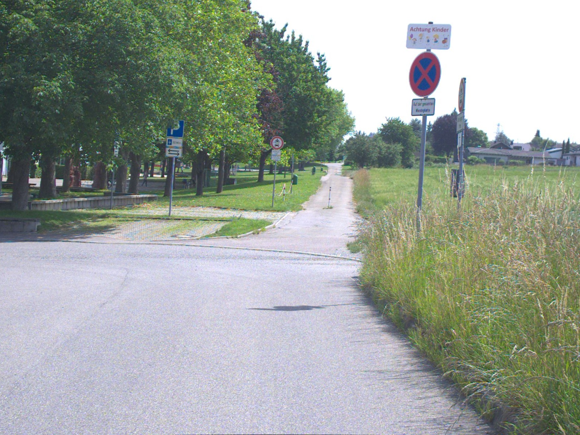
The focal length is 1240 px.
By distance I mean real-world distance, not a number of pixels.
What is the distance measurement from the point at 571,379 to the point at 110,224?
33921 mm

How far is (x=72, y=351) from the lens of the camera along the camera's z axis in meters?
11.5

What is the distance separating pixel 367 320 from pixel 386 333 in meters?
1.16

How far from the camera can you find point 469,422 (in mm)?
7945

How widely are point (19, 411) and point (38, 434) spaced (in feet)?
2.80

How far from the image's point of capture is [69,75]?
1386 inches

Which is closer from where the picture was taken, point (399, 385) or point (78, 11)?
point (399, 385)

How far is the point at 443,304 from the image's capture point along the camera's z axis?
37.0ft

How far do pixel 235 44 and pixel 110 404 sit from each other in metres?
50.3

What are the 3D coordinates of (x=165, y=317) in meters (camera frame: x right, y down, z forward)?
(-1.44, 1.15, 14.39)

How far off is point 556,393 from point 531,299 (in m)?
1.61

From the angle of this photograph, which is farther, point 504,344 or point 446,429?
point 504,344

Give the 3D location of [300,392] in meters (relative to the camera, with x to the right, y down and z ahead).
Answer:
(0.08, 1.30, 9.32)

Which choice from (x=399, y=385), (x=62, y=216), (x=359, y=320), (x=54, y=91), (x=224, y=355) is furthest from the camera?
(x=62, y=216)

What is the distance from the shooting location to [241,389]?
939 cm

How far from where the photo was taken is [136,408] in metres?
8.62

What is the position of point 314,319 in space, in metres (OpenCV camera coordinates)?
(0.28, 1.15, 14.12)

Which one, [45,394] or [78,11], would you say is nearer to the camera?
[45,394]

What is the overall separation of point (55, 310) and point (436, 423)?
8.04 meters

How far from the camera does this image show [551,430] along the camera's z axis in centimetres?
672

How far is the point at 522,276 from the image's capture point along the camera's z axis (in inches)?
332

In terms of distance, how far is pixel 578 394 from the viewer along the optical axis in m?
6.13

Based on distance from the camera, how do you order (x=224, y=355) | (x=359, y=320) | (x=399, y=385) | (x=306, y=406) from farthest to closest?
(x=359, y=320) > (x=224, y=355) > (x=399, y=385) > (x=306, y=406)
